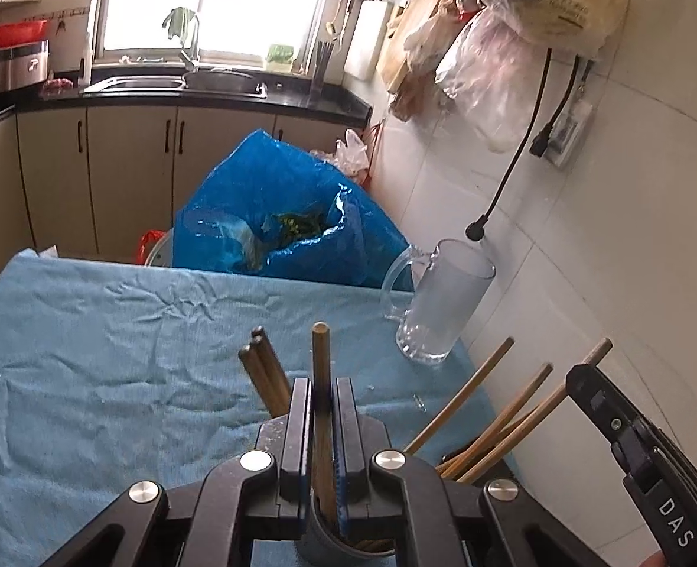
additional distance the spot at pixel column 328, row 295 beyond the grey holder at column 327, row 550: 12.9 inches
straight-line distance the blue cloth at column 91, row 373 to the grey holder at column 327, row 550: 11.8 inches
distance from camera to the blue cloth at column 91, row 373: 12.2 inches
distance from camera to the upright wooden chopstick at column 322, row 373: 4.7 inches
